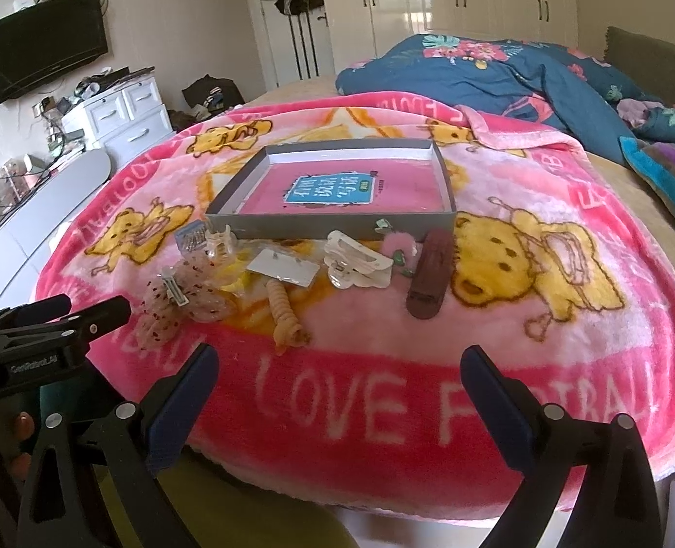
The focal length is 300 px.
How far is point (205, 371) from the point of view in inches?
3.67

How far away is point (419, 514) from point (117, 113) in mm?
1763

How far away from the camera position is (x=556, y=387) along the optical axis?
0.568 ft

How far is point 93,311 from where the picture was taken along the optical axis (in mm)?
127

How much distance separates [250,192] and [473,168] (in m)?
0.361

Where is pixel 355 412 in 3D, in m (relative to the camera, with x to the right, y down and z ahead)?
(0.013, 0.098, 0.196)

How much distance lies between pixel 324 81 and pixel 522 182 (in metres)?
1.349

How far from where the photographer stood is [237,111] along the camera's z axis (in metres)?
0.785

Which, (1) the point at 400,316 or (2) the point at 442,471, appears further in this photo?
(1) the point at 400,316

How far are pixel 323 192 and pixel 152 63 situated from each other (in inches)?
84.25

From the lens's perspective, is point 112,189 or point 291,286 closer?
point 291,286

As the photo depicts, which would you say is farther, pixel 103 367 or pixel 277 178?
pixel 277 178

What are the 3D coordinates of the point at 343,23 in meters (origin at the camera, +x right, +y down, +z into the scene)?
(0.051, -2.216, 1.952)

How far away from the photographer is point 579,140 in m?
0.479

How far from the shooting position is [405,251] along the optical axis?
26.8cm

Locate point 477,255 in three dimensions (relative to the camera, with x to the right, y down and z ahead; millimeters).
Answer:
(147, -19, 289)

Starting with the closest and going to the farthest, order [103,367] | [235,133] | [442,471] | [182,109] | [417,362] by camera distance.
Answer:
[442,471] < [417,362] < [103,367] < [235,133] < [182,109]

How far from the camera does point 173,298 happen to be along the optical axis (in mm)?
247

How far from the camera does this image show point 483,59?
19.77 inches

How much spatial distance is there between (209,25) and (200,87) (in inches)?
31.18

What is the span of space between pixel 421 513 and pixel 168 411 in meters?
0.190

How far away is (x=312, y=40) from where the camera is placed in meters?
2.555

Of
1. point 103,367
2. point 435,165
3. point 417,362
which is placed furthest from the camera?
point 435,165
